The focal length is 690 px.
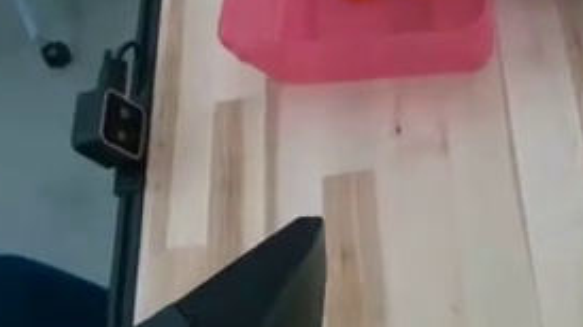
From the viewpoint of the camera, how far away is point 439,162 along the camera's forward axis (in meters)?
0.454

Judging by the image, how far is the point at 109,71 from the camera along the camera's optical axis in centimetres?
55.2

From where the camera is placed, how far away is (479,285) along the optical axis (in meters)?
0.415

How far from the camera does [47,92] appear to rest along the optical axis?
6.050ft

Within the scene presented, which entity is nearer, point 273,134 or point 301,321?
point 301,321

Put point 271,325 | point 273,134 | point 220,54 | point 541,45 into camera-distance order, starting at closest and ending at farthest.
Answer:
point 271,325 < point 541,45 < point 273,134 < point 220,54

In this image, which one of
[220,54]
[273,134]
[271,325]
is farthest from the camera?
[220,54]

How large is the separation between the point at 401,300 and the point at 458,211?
67 millimetres

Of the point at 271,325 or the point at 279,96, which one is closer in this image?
the point at 271,325

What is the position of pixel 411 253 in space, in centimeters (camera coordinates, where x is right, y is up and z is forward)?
(7.8, -5.8, 44.0)

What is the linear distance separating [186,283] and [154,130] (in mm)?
131

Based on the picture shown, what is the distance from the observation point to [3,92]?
1.905 m

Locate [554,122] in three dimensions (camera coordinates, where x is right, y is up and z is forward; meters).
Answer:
(0.172, 0.027, 0.432)

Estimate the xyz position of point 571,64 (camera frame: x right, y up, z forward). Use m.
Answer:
(0.188, 0.066, 0.441)

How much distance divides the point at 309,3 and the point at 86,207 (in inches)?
48.37

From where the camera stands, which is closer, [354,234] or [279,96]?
[354,234]

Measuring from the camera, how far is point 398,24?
0.507m

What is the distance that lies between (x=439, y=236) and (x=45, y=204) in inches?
56.30

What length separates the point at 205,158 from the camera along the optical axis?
1.750ft

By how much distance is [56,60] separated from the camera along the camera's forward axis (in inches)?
73.40

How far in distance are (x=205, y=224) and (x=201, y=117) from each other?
0.287 feet

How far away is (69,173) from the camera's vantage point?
1715 mm

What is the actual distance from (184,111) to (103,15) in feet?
4.659
